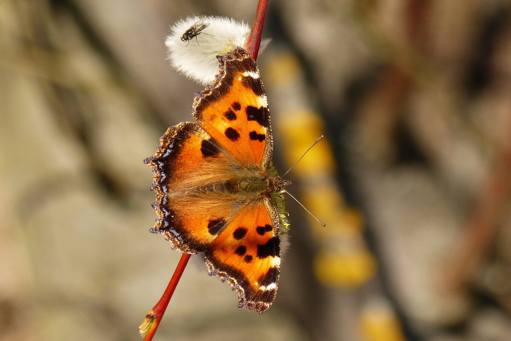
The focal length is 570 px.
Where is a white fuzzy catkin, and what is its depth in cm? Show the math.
Position in the image: (205, 46)
Endpoints: (170, 60), (250, 27)
Size in the image = √((250 - 170)² + (60 - 27)²) = 87 px
Real size ≈ 1.9 cm
Depth = focal length · real size / size in the image = 570 · 1.9 / 87 = 12.4 cm
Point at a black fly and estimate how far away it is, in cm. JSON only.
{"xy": [195, 30], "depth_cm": 12.0}
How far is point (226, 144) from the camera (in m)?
0.134
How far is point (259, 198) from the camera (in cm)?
13.1
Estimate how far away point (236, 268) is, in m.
0.120
